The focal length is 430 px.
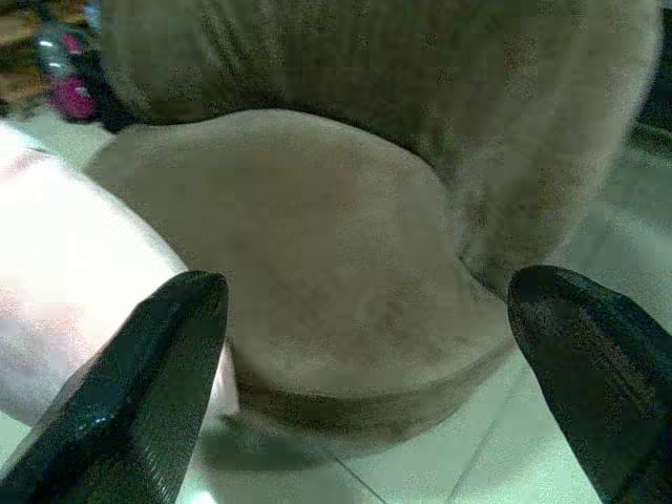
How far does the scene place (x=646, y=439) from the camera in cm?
6.5

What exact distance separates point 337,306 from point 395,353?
0.287 feet

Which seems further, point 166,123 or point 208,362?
point 166,123

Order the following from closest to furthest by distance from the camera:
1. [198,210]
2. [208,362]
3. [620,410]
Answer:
[620,410] → [208,362] → [198,210]

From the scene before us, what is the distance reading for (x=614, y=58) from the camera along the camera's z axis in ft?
1.387

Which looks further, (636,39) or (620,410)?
(636,39)

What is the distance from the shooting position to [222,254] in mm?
553

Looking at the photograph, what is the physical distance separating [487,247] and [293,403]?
28.6 cm

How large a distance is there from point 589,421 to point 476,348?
0.458m

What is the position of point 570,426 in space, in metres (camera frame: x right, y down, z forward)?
(0.048, 0.036, 0.085)

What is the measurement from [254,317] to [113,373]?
1.472 ft

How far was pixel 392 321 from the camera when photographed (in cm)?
51.2

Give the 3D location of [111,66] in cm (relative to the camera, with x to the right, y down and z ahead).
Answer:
(-42.7, -35.3, 83.2)

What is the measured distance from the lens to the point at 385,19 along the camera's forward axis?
2.179 feet

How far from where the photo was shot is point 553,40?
458 mm

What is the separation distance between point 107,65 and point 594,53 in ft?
2.748

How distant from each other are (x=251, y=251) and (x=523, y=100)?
367 millimetres

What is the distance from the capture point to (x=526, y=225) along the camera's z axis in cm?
45.1

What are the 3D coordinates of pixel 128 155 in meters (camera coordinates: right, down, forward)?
(-0.366, -0.167, 0.772)

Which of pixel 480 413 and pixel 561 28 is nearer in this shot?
pixel 561 28

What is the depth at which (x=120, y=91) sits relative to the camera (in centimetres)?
85.4

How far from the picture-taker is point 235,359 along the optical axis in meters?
0.484

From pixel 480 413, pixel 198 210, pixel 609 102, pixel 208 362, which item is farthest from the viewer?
pixel 480 413
